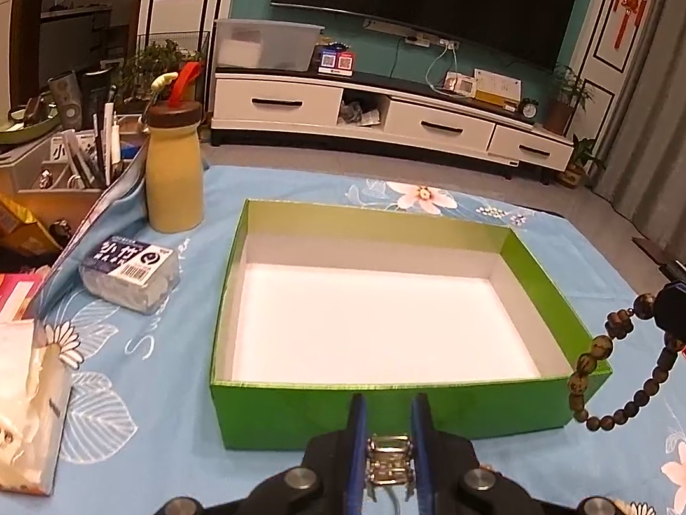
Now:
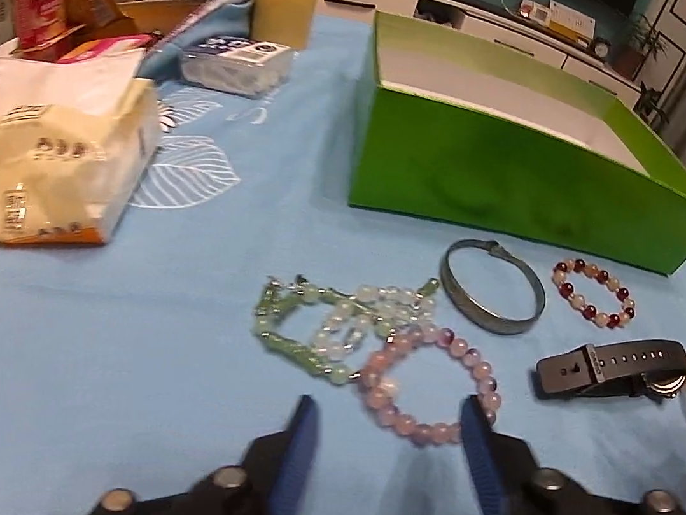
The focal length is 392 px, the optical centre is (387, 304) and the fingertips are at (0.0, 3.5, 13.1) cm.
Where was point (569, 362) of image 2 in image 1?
out of view
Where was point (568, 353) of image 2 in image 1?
out of view
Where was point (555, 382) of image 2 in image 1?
out of view
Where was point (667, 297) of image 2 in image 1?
[561, 452]
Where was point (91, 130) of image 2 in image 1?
[12, 415]
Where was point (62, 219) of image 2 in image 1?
[12, 481]
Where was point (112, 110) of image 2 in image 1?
[23, 391]
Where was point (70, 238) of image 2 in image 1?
[22, 491]
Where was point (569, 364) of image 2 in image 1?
out of view
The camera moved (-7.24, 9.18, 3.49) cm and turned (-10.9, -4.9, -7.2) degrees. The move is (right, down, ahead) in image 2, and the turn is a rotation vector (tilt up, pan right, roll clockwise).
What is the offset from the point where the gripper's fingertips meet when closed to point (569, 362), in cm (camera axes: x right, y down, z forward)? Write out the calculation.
In image 1: out of view, so can't triangulate
Depth ≈ 16.7 cm
Right of the camera ≈ 8.5 cm
Down from the camera ≈ 2.7 cm
Offset = (right, down, depth) - fingertips = (8.5, 2.7, 16.7) - (0.0, 3.5, 13.1) = (8.5, -0.8, 3.6) cm
Would closing now pinch that exact spot? no
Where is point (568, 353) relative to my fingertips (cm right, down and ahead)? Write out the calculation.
In image 1: out of view, so can't triangulate
Depth ≈ 16.9 cm
Right of the camera ≈ 8.5 cm
Down from the camera ≈ 2.3 cm
Offset = (right, down, depth) - fingertips = (8.5, 2.3, 16.9) - (0.0, 3.5, 13.1) = (8.5, -1.2, 3.8) cm
Would closing now pinch that exact spot? no
